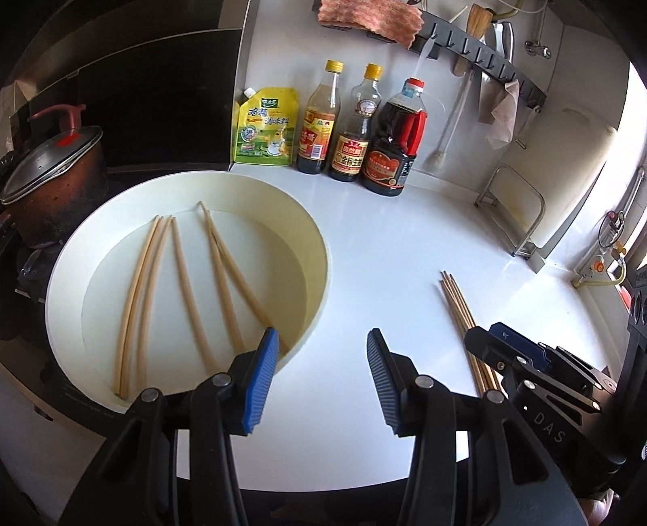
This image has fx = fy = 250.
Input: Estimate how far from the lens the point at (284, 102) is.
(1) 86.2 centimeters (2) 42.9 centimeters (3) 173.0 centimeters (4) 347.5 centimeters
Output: 2
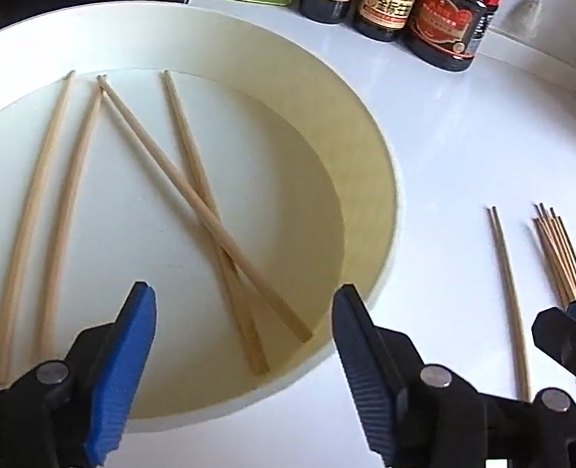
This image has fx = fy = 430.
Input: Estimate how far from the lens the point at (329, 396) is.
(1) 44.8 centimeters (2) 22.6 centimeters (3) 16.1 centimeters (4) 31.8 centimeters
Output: 2
